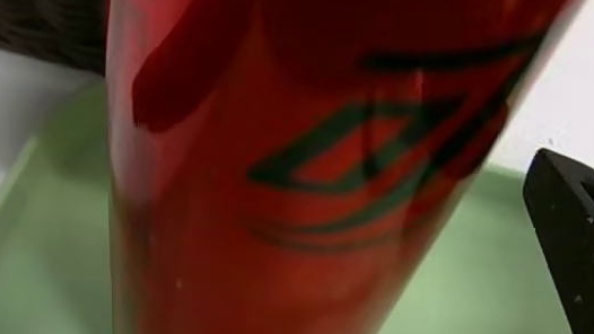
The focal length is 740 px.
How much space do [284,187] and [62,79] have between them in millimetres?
175

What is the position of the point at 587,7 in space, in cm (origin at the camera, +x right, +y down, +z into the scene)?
(11.9, -6.6, 33.5)

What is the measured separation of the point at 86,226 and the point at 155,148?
0.394 ft

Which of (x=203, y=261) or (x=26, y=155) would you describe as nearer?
(x=203, y=261)

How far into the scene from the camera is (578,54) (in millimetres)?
314

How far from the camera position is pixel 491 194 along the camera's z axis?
23.9 centimetres

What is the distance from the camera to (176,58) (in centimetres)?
8.1

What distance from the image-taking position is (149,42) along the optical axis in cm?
8.3

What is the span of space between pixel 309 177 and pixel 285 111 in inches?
0.42

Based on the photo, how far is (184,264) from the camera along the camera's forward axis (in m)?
0.108

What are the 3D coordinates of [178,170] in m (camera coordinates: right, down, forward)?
(-0.015, 0.001, 0.094)

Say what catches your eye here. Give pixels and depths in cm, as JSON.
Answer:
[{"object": "red can", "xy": [320, 132], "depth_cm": 8.2}]

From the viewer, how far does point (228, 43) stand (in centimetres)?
7.6

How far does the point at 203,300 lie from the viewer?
11.3cm

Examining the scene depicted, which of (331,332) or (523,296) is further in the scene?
(523,296)

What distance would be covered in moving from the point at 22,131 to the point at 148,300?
0.123 meters

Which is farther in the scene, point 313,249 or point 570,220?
point 570,220

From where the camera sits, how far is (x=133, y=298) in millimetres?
128
